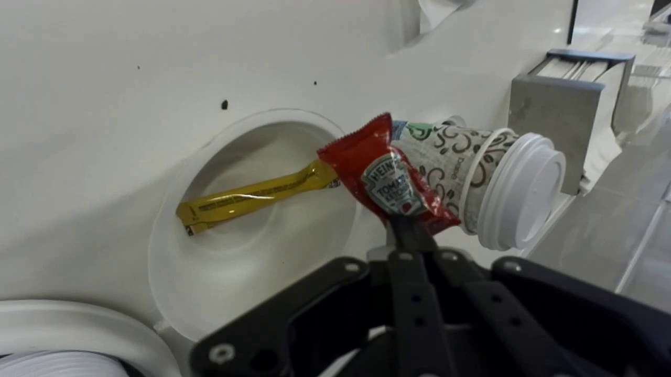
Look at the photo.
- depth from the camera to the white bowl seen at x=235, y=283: 256 millimeters
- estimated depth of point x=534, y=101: 472 millimeters
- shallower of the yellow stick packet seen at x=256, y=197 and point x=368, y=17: the yellow stick packet seen at x=256, y=197
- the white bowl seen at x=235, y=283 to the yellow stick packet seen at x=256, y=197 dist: 66 millimeters
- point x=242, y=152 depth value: 237 millimeters
